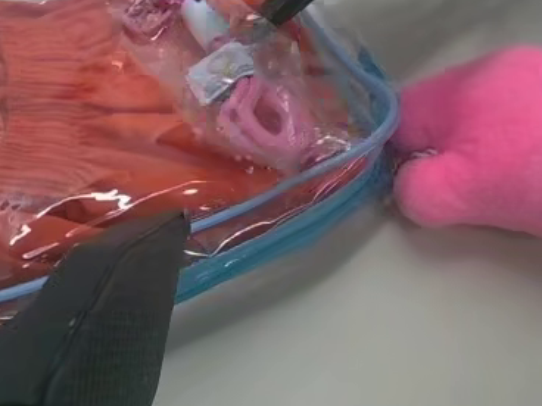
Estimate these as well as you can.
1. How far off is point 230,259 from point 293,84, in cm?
Somewhere around 8.2 centimetres.
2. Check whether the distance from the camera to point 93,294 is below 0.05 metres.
No
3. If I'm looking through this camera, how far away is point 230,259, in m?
It's roughly 0.204 metres from the lens.
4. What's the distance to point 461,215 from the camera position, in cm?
The depth is 22.5 centimetres.
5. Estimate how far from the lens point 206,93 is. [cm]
Maybe 22.5 centimetres.
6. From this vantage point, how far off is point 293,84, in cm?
Somewhere near 24.2 centimetres.
